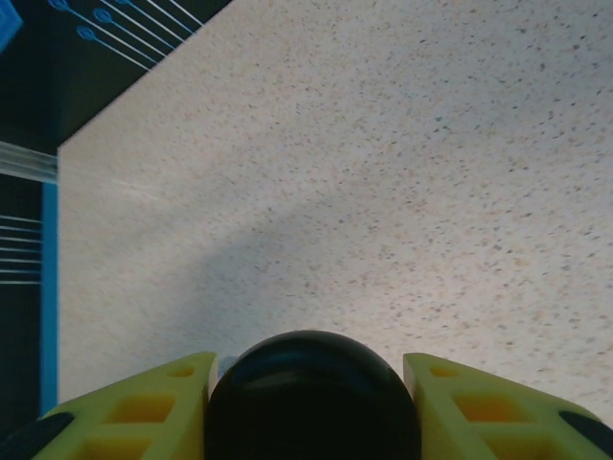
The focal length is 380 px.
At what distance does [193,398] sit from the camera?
2.77 inches

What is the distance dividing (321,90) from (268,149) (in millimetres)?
76

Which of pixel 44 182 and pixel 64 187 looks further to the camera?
pixel 44 182

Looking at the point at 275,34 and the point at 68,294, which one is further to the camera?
the point at 68,294

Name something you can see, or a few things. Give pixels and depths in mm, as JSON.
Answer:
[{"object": "round black case", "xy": [314, 407], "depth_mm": 76}, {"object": "table", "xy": [403, 144], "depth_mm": 297}]

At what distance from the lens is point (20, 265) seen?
2.035 feet

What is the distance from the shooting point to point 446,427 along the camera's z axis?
0.064 m

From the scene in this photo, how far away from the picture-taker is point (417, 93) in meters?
0.297

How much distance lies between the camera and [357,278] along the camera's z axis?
0.304 metres

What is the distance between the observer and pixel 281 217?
0.356 metres

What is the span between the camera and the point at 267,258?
358 millimetres

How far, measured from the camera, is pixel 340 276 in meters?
0.312

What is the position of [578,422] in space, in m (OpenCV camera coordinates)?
(0.043, 0.030, 0.059)

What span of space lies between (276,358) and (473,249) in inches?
8.56

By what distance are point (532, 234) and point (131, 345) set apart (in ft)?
1.455

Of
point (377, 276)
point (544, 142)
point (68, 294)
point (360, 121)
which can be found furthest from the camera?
point (68, 294)

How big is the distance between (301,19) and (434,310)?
0.307 m

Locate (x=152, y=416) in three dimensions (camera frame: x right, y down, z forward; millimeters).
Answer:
(-29, 34, 70)
